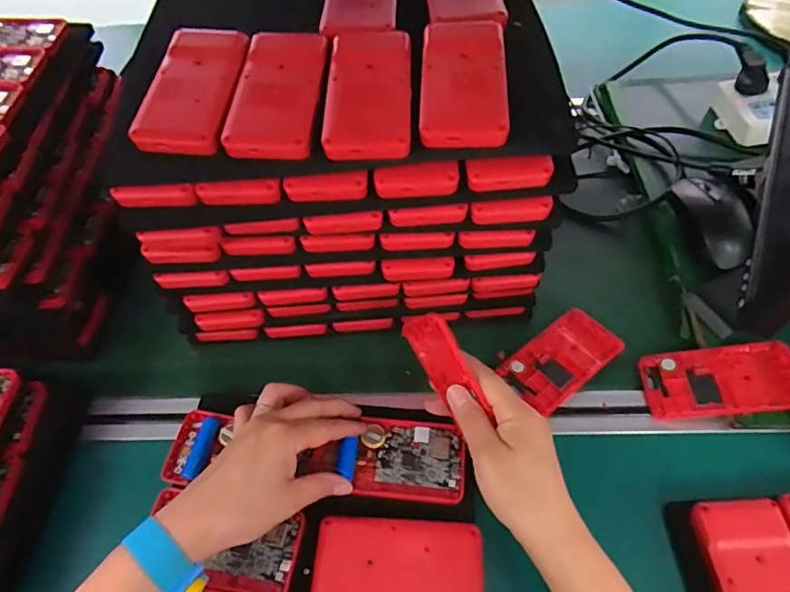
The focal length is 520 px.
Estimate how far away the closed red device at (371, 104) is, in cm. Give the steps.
Edges: (365, 32), (365, 160)
Actual span ≈ 9.7 cm
Apparent span = 160 - 32 = 128 px
Distance from the camera = focal length · actual span / apparent span = 520 · 9.7 / 128 = 39.4 cm
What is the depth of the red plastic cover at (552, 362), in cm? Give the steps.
Edges: (519, 395), (599, 323)
Actual span ≈ 10.1 cm
Apparent span = √((599 - 519)² + (395 - 323)²) = 108 px
Distance from the camera = focal length · actual span / apparent span = 520 · 10.1 / 108 = 48.6 cm
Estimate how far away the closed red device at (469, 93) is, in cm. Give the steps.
Edges: (464, 21), (464, 148)
Actual span ≈ 9.6 cm
Apparent span = 148 - 21 = 127 px
Distance from the camera = focal length · actual span / apparent span = 520 · 9.6 / 127 = 39.3 cm
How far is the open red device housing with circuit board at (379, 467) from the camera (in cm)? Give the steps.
Edges: (299, 458), (465, 475)
Actual span ≈ 13.7 cm
Apparent span = √((465 - 299)² + (475 - 458)²) = 167 px
Distance from the camera = focal length · actual span / apparent span = 520 · 13.7 / 167 = 42.7 cm
